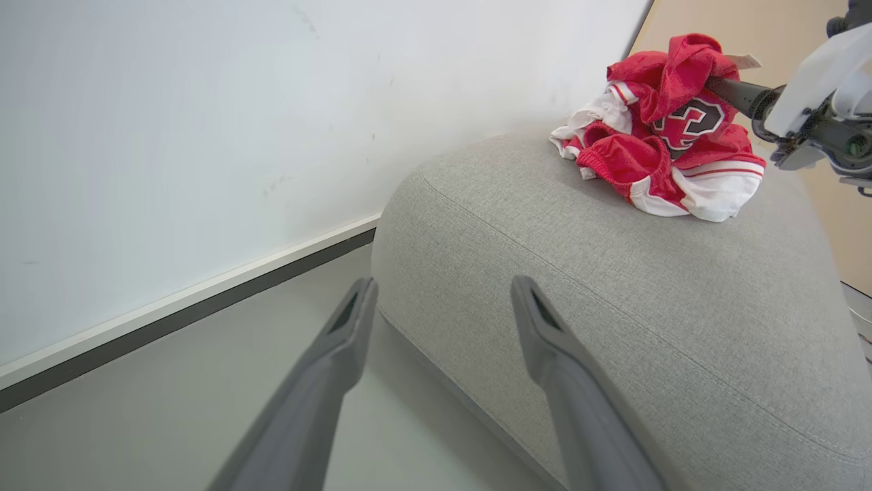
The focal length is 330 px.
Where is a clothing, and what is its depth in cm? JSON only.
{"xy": [676, 161], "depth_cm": 38.3}
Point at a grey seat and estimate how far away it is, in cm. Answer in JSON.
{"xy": [700, 302], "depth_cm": 29.8}
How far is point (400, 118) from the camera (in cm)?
64.3
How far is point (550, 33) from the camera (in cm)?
85.2
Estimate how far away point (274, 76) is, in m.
0.434
